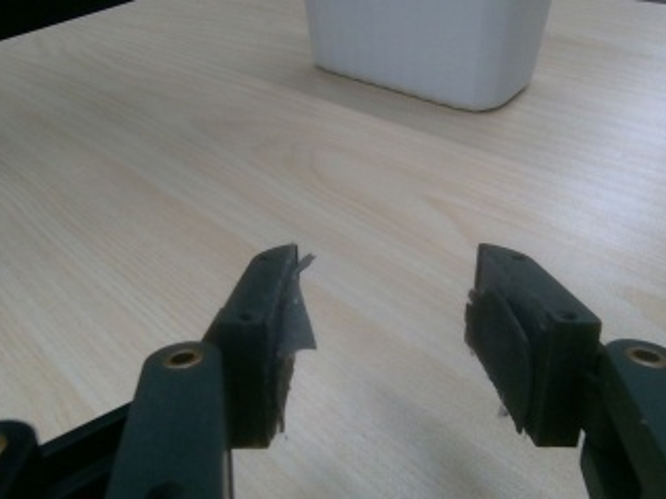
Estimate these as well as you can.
What's nearer the camera in this picture, point 119,404 or point 11,221? Answer in JSON.
=> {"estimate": "point 119,404"}
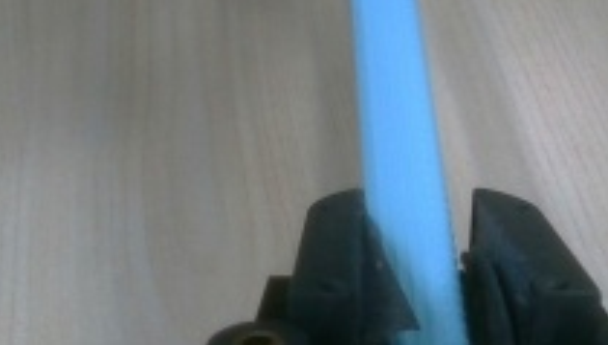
What's nearer the camera in this picture, point 91,68 or point 328,250? Answer in JSON.
=> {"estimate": "point 328,250"}
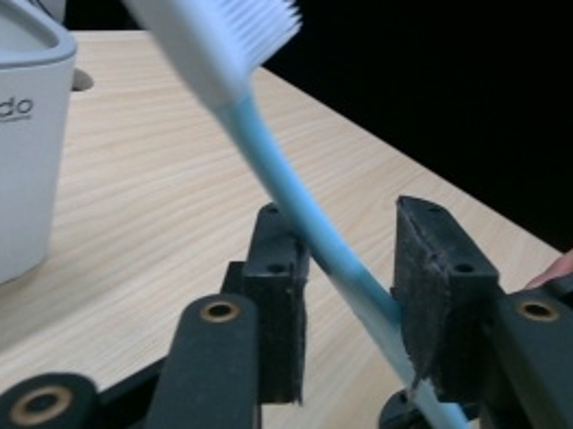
What's nearer the camera in this picture, point 147,264 or point 218,316? Answer in JSON.
=> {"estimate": "point 218,316"}
